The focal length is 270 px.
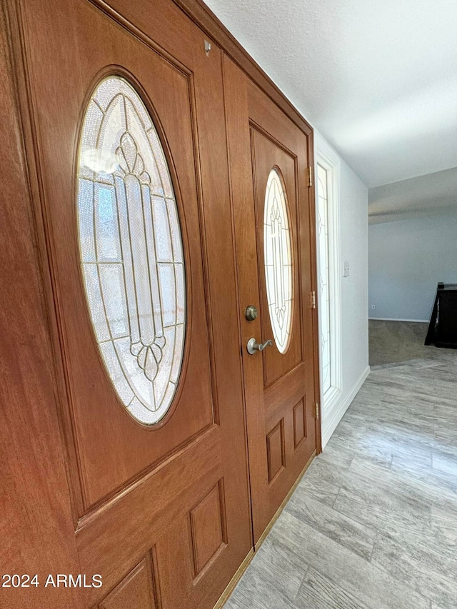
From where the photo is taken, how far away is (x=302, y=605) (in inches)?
45.3

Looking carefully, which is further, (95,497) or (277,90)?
(277,90)

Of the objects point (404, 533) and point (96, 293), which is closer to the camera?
point (96, 293)

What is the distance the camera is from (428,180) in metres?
3.60

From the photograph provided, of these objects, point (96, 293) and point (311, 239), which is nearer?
point (96, 293)

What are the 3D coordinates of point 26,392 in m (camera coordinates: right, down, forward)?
(-0.41, 0.18, 0.56)

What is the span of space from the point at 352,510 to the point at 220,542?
2.98 ft

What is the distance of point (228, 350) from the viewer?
1.12 metres

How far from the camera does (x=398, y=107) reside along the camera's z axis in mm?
1693

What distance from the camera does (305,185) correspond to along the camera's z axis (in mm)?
1781

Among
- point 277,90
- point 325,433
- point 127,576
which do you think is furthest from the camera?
point 325,433

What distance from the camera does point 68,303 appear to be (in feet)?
2.08

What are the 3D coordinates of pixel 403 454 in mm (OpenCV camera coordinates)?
(1306, 1117, 2037)

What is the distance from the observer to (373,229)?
7.05 metres

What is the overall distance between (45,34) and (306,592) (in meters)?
2.07

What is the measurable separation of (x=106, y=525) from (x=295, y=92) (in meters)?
2.02

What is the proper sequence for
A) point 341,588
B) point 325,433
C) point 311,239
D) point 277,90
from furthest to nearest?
1. point 325,433
2. point 311,239
3. point 277,90
4. point 341,588

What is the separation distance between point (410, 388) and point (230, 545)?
2.82 metres

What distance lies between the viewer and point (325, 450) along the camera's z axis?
213 centimetres

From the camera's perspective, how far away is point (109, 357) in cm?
73

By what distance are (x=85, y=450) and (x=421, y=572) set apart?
5.29ft

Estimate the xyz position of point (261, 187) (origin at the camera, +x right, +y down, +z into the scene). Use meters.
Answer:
(0.16, -0.58, 1.35)

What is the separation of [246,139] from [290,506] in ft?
6.61
